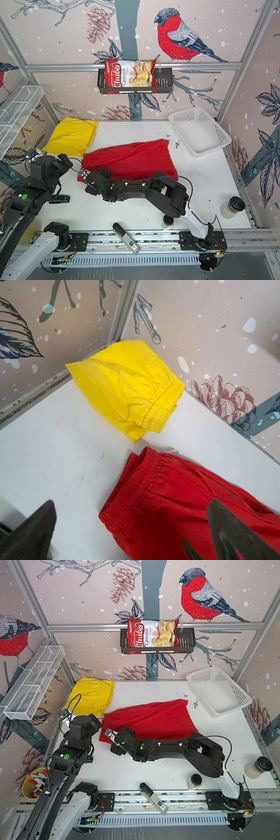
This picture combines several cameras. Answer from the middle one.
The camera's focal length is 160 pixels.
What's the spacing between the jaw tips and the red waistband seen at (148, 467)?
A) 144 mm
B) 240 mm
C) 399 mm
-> B
